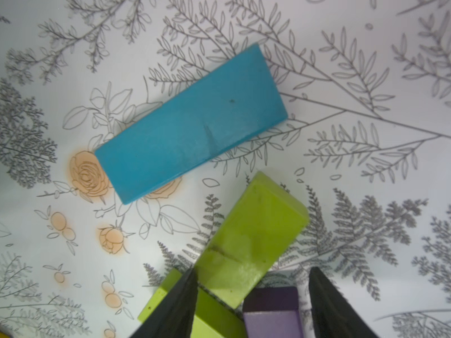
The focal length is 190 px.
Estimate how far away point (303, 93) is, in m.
0.09
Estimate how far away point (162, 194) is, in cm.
10.7
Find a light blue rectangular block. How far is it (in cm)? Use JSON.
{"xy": [229, 106], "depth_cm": 7.8}
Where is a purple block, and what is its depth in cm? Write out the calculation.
Location: (271, 304)
Opposite edges: (243, 315), (298, 312)
Apparent span = sqrt((298 - 243)^2 + (315 - 312)^2) = 55 px
Actual span ≈ 2.7 cm
Distance from the camera = focal length * actual span / apparent span = 190 * 2.7 / 55 = 9.3 cm
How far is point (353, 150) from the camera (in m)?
0.09
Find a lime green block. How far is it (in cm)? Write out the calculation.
Location: (267, 218)
Opposite edges: (223, 222), (274, 261)
Apparent span = sqrt((274 - 223)^2 + (261 - 222)^2) = 64 px
Actual span ≈ 3.0 cm
Distance from the camera = focal length * actual span / apparent span = 190 * 3.0 / 64 = 8.9 cm
